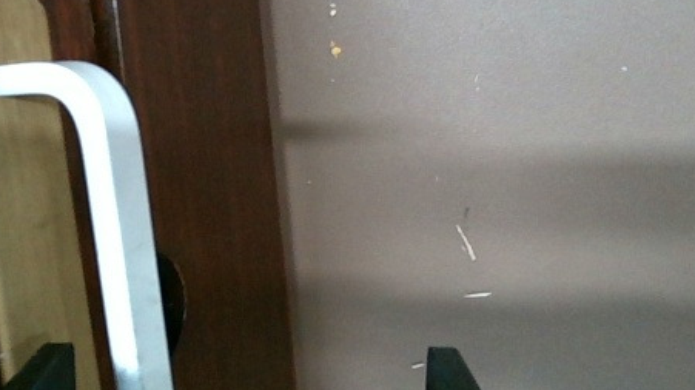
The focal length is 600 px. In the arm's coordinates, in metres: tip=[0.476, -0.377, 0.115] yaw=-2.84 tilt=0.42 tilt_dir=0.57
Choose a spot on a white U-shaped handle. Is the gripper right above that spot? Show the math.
White U-shaped handle: at (91, 96)
Going straight down, the gripper lands at: (372, 220)
Offset right in the image ≈ -0.022 m
Offset up in the image ≈ 0.076 m
Image right, in the arm's axes = (cos(yaw), sin(yaw)) = (cos(-2.84), sin(-2.84)) = (-0.955, -0.297)
Image up, in the arm's axes = (-sin(yaw), cos(yaw)) = (0.297, -0.955)
Move = offset right × image right + offset up × image up = -0.022 × (-0.955, -0.297) + 0.076 × (0.297, -0.955) = (0.044, -0.066) m
Goal = tip + move = (0.476, -0.377) + (0.044, -0.066) = (0.520, -0.443) m
Distance to move = √(0.044² + (-0.066)²) = 0.079 m
Lined up (within 0.02 m)? 0.079 ≥ 0.02, so no
